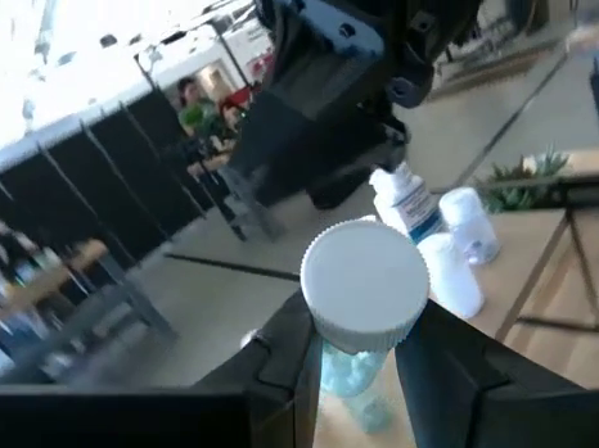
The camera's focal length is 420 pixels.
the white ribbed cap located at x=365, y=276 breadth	2.5 centimetres.
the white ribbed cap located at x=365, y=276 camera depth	8.4 centimetres.
